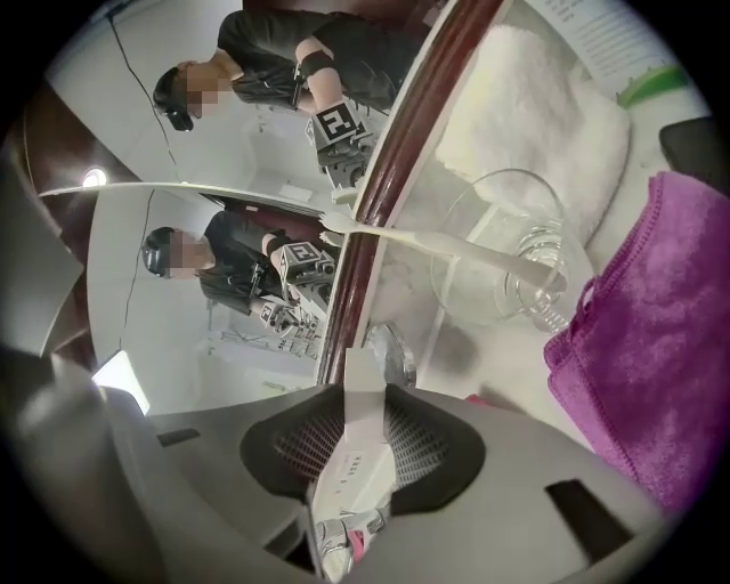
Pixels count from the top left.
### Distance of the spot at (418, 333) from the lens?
Around 20.3 centimeters

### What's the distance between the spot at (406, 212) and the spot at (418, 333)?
Around 13.8 centimeters

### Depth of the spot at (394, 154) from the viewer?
Around 11.8 centimeters

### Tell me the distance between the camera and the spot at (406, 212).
Around 15.3 centimeters

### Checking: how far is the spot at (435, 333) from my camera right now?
Around 20.4 centimeters

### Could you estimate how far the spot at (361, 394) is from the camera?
Around 9.6 centimeters

